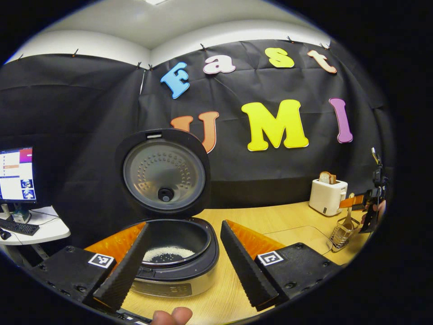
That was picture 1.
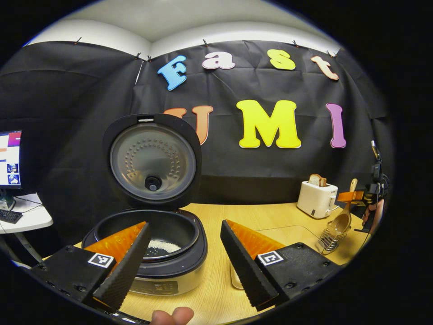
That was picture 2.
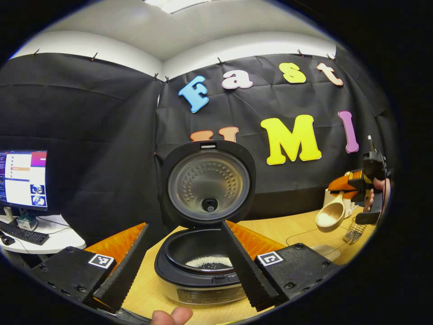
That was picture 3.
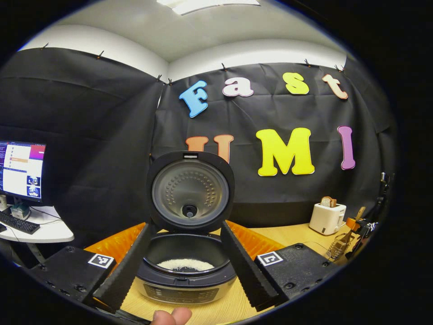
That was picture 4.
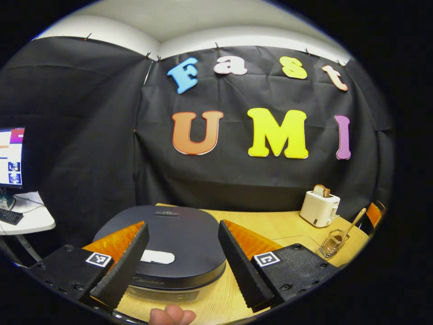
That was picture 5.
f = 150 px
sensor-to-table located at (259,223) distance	56.9 cm
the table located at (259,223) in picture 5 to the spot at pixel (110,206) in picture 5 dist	88.9 cm
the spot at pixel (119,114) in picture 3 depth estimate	70.3 cm
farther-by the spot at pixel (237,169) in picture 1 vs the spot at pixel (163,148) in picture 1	44.8 cm
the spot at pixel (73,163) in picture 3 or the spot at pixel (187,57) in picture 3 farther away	the spot at pixel (187,57) in picture 3
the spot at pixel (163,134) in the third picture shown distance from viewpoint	96.4 cm
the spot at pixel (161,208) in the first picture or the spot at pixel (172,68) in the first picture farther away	the spot at pixel (172,68) in the first picture
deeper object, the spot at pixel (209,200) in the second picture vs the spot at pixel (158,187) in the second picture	the spot at pixel (209,200) in the second picture
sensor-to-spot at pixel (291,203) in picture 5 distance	67.7 cm
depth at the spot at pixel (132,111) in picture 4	80.9 cm
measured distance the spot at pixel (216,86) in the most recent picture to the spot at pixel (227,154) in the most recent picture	48.3 cm
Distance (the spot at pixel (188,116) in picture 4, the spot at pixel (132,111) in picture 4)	41.6 cm
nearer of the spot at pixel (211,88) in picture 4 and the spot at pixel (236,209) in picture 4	the spot at pixel (236,209) in picture 4
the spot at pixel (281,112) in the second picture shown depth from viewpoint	63.6 cm
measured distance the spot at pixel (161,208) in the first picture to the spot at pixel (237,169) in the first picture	48.6 cm
